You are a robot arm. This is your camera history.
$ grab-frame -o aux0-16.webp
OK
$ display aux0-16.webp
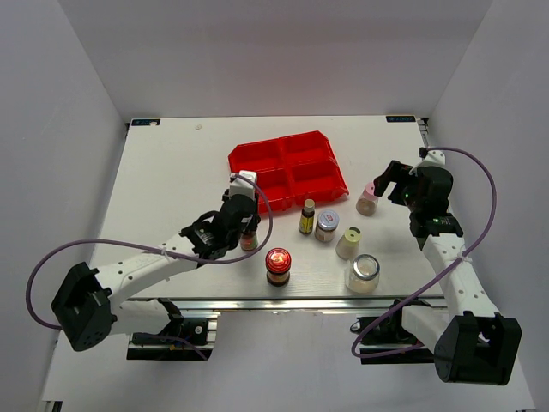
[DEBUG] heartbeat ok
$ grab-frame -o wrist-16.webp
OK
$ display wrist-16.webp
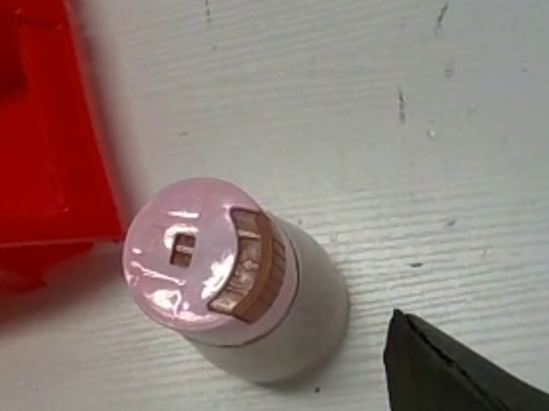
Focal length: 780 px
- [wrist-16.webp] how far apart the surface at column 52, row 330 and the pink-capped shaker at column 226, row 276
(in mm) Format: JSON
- {"estimate_mm": 154}
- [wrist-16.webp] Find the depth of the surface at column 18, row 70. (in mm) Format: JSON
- {"estimate_mm": 371}
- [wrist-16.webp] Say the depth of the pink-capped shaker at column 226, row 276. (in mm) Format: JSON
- {"estimate_mm": 222}
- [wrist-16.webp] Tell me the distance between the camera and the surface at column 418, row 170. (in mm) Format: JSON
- {"estimate_mm": 330}
